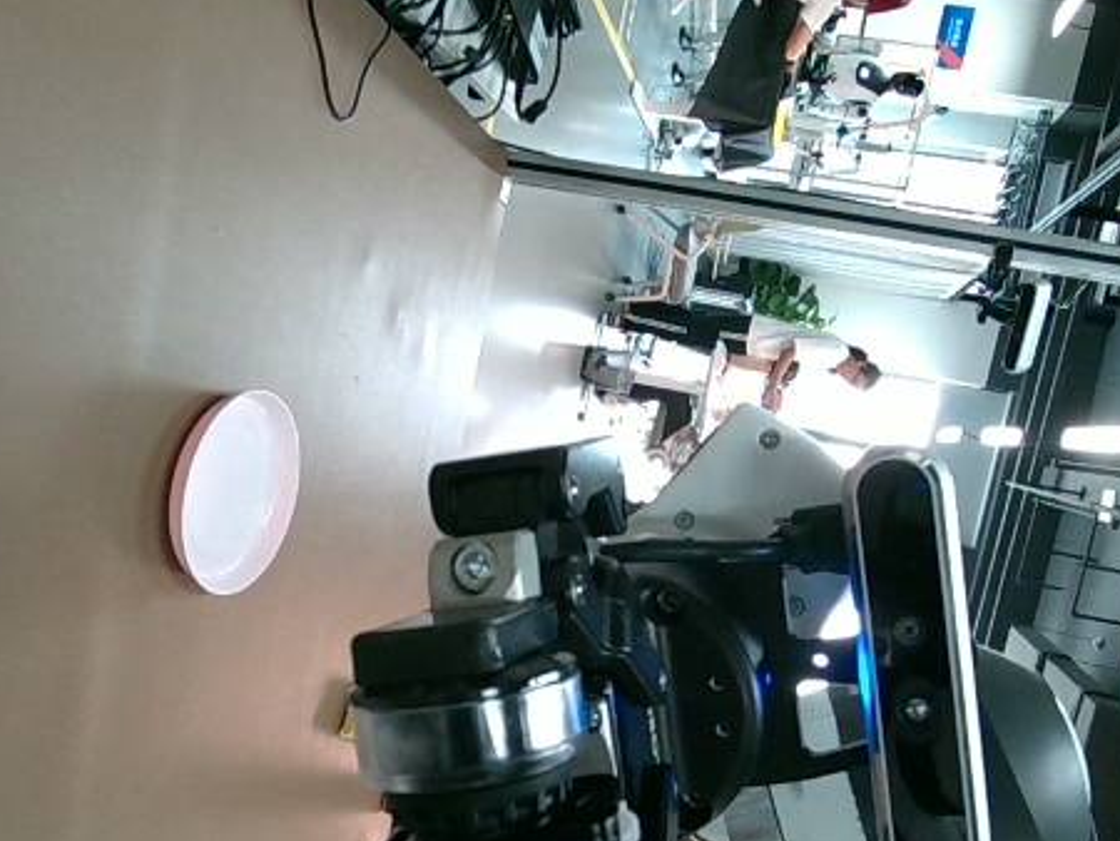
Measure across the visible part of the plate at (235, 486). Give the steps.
Actual span ≈ 18.9 cm
Edges: (217, 594), (250, 392)
Span in the image = √((250 - 217)² + (594 - 392)²) = 205 px
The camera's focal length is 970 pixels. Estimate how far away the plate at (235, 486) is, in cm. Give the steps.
Distance from the camera = focal length · actual span / span in the image = 970 · 18.9 / 205 = 89.4 cm
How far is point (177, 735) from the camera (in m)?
0.894
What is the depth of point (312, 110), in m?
0.893
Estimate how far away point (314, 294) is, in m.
0.974
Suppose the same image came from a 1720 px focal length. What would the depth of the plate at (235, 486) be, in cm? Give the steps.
Distance from the camera = focal length · actual span / span in the image = 1720 · 18.9 / 205 = 158.6 cm
